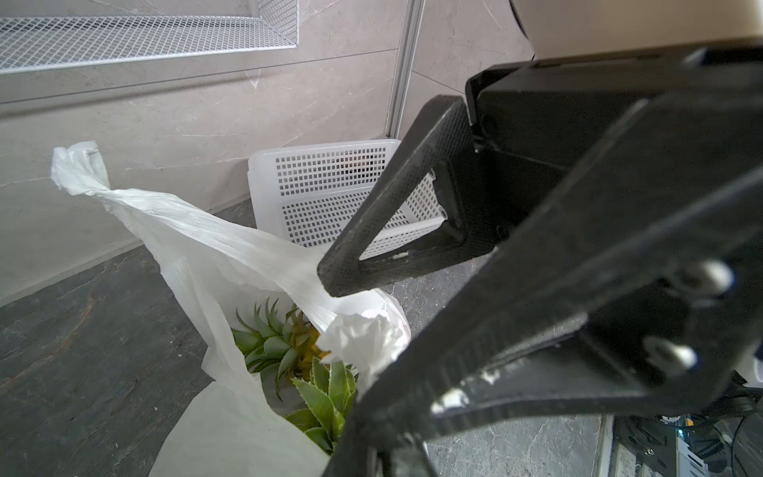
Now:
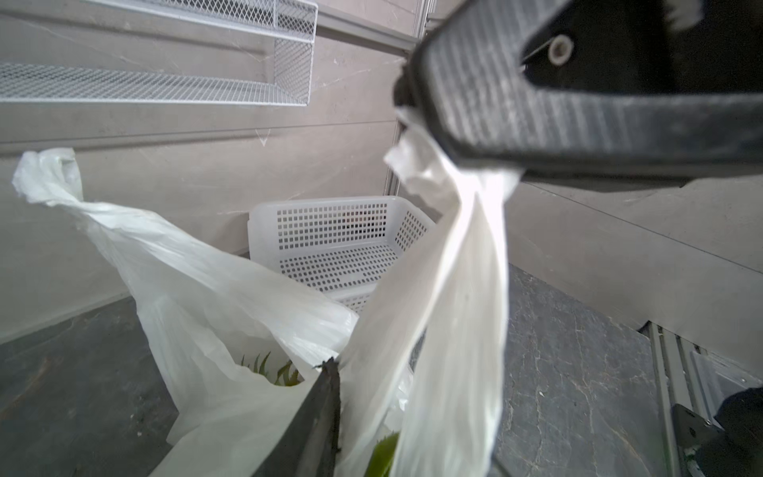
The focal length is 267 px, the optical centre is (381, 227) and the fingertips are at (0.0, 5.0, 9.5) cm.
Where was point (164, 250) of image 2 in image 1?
[188, 226]
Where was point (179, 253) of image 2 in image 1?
[201, 227]
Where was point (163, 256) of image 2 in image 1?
[187, 231]
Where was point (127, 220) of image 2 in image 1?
[155, 202]
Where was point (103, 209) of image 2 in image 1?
[133, 194]
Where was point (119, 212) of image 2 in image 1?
[147, 195]
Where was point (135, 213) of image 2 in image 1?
[160, 196]
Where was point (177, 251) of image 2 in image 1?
[199, 226]
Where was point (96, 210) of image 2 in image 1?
[127, 195]
